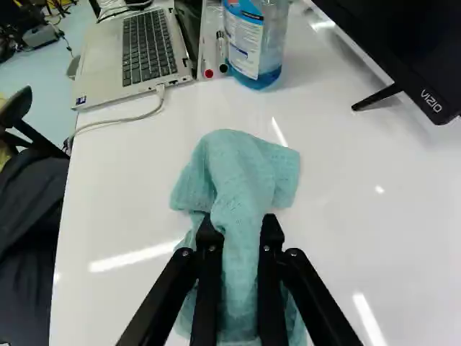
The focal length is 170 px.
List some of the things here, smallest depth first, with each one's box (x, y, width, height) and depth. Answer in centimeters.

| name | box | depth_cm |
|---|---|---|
| blue liquid bottle | [223, 0, 67, 89] | 22.2 |
| white cable | [66, 84, 99, 63] | 29.9 |
| red marker | [202, 60, 12, 19] | 31.4 |
| black marker | [216, 30, 12, 44] | 34.4 |
| silver laptop | [72, 0, 130, 110] | 34.7 |

